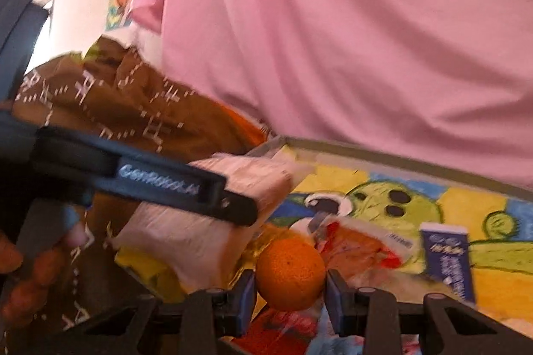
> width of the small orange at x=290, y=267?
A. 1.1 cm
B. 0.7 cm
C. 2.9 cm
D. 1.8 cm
C. 2.9 cm
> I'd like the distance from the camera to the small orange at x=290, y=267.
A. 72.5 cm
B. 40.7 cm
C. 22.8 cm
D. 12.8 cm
D. 12.8 cm
